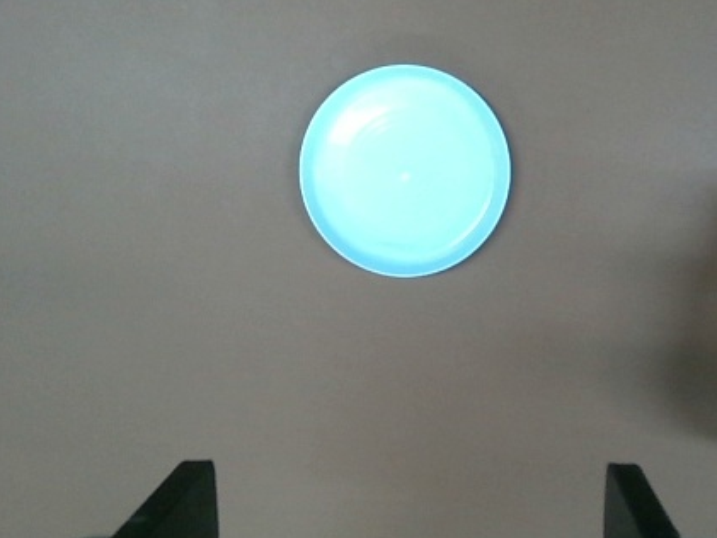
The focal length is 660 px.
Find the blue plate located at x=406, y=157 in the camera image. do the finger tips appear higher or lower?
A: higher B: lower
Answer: B
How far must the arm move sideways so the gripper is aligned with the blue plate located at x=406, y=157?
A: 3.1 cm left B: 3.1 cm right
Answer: A
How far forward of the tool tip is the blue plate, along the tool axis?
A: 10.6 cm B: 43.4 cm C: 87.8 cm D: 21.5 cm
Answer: B
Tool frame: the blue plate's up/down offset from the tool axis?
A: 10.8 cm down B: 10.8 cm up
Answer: B
